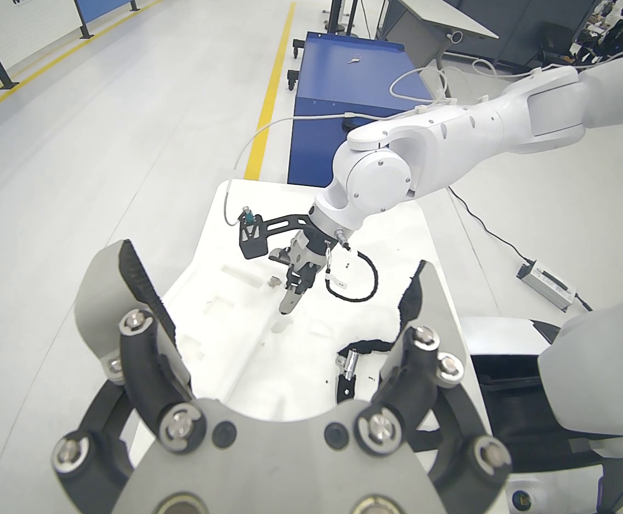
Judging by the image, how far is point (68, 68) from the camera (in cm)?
224.2

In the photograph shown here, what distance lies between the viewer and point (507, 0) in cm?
301.2

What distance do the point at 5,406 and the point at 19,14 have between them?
11.816ft

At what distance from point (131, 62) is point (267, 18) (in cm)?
228.9

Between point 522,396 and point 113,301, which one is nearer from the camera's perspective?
point 113,301

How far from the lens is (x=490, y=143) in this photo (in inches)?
13.41

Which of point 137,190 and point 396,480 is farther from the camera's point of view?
point 137,190

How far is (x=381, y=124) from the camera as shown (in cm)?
32.8

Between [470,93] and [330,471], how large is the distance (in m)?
3.579

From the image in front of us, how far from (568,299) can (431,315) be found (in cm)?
184.3

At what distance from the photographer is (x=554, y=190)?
2115 mm

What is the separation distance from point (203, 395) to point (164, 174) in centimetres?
159.5

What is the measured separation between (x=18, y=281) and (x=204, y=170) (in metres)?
1.138

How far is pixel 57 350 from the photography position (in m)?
0.928

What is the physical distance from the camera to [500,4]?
3047 millimetres

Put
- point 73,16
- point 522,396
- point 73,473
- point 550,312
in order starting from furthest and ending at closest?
point 73,16 → point 550,312 → point 522,396 → point 73,473

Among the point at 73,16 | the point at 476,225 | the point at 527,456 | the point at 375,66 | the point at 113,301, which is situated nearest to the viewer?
the point at 113,301

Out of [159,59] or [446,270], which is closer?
[446,270]

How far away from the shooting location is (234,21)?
346.4cm

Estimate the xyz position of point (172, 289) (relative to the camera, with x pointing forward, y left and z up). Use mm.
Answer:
(493, 274, -65)

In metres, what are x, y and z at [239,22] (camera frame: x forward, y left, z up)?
(3.433, 1.005, 3.338)

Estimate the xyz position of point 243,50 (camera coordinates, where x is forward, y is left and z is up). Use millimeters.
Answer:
(2849, 780, 2397)

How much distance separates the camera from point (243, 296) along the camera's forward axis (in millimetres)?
514
